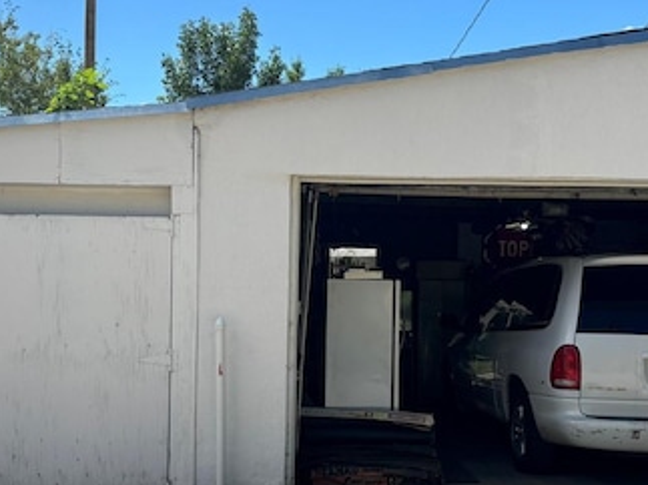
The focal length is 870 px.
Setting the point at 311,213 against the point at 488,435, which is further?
the point at 488,435

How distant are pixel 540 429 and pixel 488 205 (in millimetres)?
4031

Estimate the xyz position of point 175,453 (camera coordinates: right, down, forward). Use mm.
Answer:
(-1078, 1536, 6169)

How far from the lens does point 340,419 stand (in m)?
7.50

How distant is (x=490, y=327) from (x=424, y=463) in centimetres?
237

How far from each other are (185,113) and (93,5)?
11.2 m

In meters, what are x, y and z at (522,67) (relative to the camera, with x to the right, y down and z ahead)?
(1.42, -1.25, 6.42)

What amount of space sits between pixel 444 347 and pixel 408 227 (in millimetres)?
2010

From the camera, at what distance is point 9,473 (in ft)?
20.1

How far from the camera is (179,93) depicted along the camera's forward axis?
23.5 m

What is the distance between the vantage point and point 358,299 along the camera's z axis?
25.8 ft

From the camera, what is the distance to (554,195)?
7.29 metres

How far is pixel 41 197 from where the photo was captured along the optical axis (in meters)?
6.39

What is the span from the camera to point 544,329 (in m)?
7.32

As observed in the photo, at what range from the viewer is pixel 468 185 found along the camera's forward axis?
6653 mm

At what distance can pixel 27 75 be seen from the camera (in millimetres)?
21548

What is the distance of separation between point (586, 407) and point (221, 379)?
112 inches

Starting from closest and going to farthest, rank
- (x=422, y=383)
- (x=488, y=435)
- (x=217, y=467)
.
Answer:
(x=217, y=467), (x=488, y=435), (x=422, y=383)

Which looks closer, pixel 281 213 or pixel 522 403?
pixel 281 213

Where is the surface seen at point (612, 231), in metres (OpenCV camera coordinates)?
(4.03, -0.14, 12.40)

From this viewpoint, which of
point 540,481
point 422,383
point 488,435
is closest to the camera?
point 540,481

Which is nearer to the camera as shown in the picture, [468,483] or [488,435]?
[468,483]

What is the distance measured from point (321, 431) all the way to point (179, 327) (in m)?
1.82
